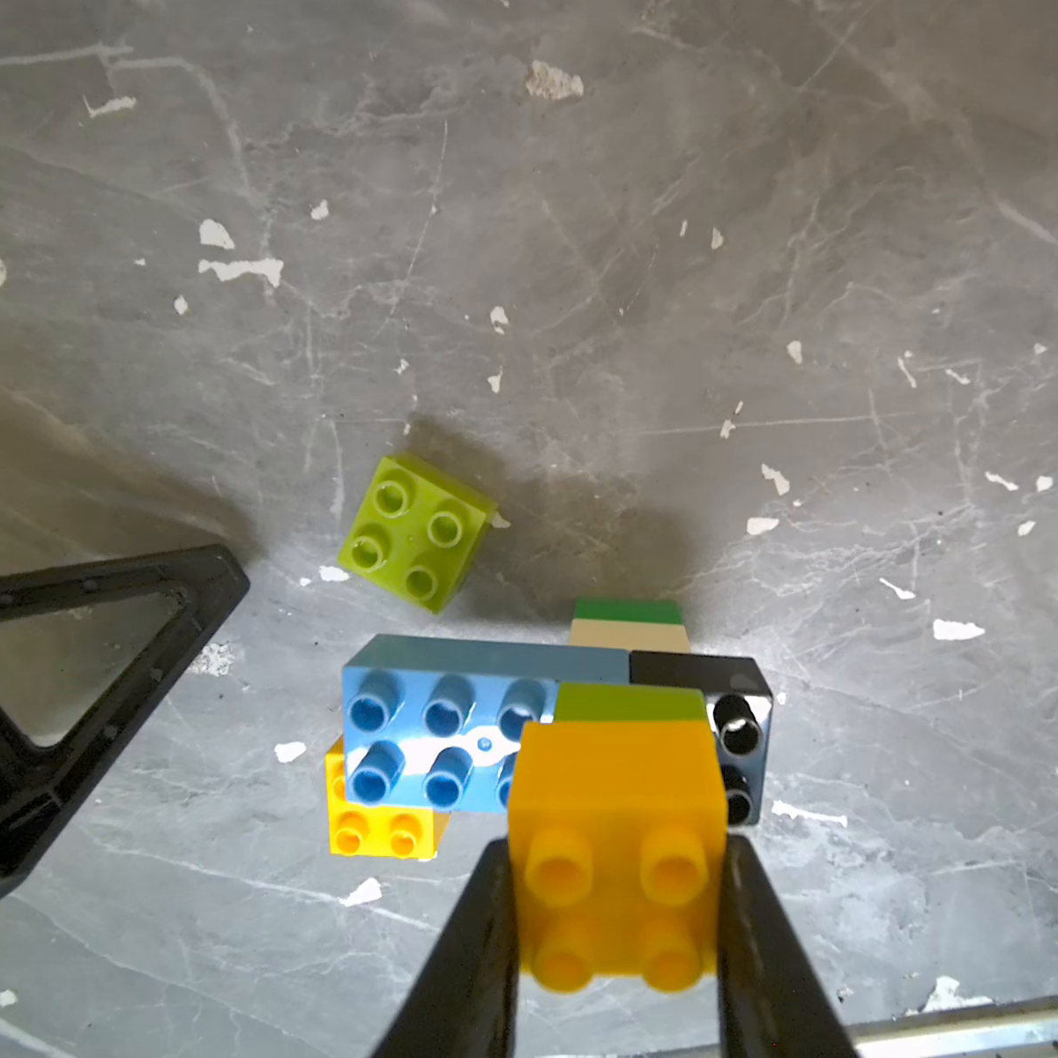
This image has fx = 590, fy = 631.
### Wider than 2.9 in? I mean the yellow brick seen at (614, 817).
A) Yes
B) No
B

